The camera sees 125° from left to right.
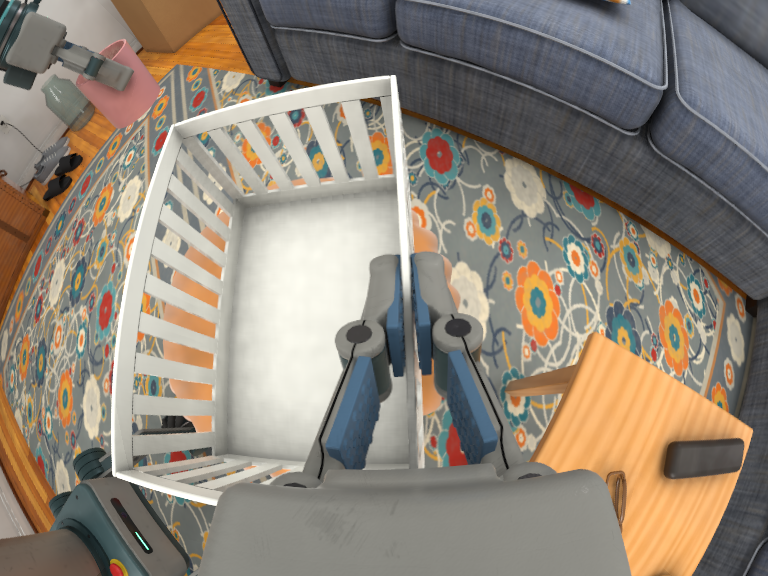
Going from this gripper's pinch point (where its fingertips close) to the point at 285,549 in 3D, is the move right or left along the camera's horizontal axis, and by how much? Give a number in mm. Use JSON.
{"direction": "left", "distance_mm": 25}

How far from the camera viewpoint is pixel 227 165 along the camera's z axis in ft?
3.469

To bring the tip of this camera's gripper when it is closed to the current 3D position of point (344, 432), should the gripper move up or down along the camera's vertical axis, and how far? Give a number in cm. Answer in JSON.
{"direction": "down", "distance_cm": 3.0}

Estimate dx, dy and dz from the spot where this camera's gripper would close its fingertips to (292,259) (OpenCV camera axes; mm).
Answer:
(-77, -25, 118)

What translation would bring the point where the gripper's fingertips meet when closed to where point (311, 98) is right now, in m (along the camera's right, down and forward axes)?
(-0.049, -0.107, 0.035)

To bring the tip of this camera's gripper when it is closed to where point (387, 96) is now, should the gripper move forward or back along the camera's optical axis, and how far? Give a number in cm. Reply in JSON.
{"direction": "forward", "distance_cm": 3.6}

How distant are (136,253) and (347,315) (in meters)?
0.139

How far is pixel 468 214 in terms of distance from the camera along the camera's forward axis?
2.951 ft

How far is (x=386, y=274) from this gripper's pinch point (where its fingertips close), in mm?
15

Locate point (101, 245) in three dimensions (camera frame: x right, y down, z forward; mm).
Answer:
(-1079, -162, 1039)

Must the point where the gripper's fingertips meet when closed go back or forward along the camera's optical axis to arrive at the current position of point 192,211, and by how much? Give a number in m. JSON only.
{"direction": "forward", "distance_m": 0.067}

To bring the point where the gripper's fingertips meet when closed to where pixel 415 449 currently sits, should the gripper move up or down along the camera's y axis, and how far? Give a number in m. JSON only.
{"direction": "down", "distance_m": 0.049}

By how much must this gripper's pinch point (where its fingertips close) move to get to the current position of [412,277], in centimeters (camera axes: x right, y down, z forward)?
(0.2, -0.8, 0.3)

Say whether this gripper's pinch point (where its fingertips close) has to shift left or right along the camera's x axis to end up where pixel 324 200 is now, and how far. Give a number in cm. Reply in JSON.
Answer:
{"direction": "left", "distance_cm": 5.6}

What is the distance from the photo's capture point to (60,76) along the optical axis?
117.8cm

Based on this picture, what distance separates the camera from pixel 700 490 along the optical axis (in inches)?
10.00

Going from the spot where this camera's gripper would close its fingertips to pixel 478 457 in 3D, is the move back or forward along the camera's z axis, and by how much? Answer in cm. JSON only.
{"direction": "back", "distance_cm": 6.0}

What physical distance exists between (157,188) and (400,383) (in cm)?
18.8

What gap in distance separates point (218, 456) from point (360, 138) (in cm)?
22.7

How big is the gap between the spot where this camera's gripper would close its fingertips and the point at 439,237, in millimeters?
775
